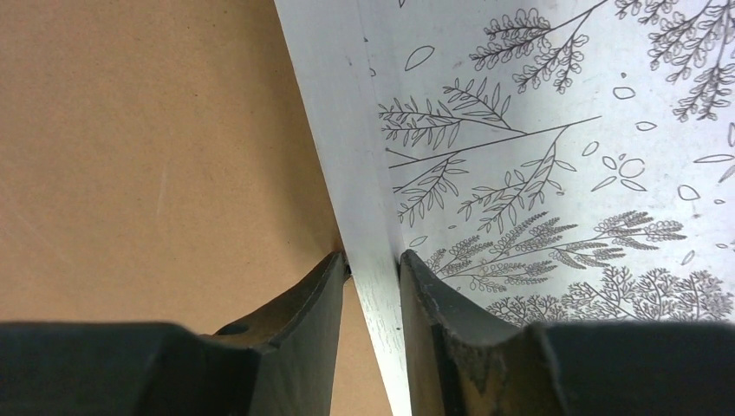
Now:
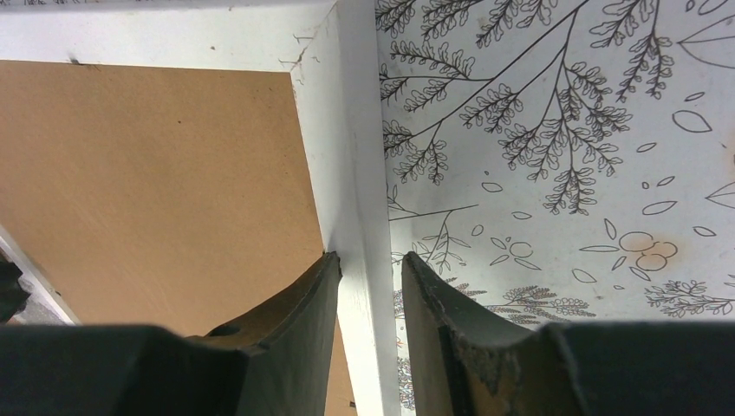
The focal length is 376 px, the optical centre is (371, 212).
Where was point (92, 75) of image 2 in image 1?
out of view
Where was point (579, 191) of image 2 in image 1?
[715, 93]
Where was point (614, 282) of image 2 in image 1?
[717, 196]
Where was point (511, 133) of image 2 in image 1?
[667, 24]
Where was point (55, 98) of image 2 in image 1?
out of view
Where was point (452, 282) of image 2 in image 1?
[540, 218]
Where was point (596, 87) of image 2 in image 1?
out of view
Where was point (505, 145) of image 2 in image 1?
[655, 39]
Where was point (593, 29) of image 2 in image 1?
out of view
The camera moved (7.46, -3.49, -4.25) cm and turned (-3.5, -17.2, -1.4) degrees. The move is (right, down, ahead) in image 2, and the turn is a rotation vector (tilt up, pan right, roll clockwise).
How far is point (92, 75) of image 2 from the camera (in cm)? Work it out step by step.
In image 1: out of view, so can't triangulate
Estimated depth ≈ 16.5 cm
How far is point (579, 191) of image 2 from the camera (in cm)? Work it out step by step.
In image 1: (715, 93)
Lens distortion: small
Corrected for the turn = (715, 93) rotated by (3.5, 17.2, 1.4) degrees = (1037, 18)
Disparity in x = 1037 - 579 = 458 px
Pixels from centre = 1037 - 371 = 666 px
Depth = (focal length × move right - pixels from centre × move ahead) / disparity = (376 × 7.46 - 666 × (-4.25)) / 458 = (2804.96 - (-2830.5)) / 458 = 5635.46 / 458 = 12.3 cm
